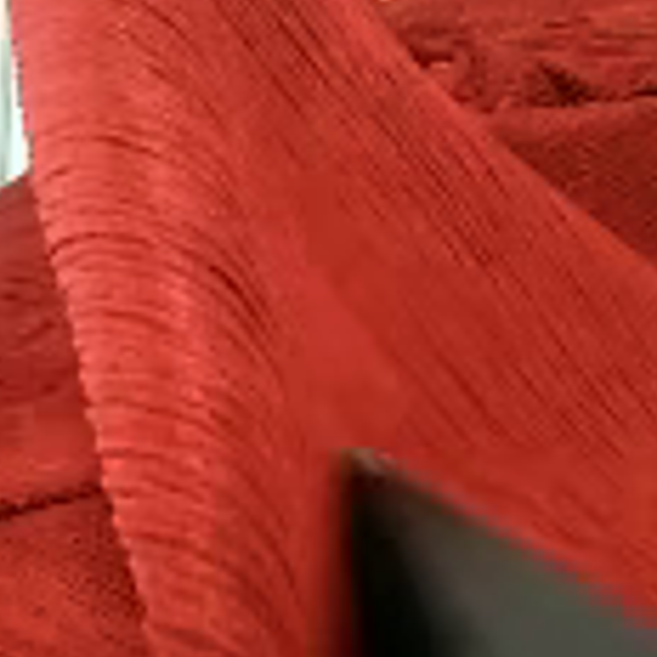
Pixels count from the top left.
The distance between the lens and the spot at pixel (489, 99) is 426 millimetres.
The camera sees the spot at pixel (19, 404) at a depth of 446 millimetres.
The distance between the camera and the spot at pixel (495, 36) comes out to 443 millimetres.
The spot at pixel (8, 654) sits 393 millimetres from the camera.
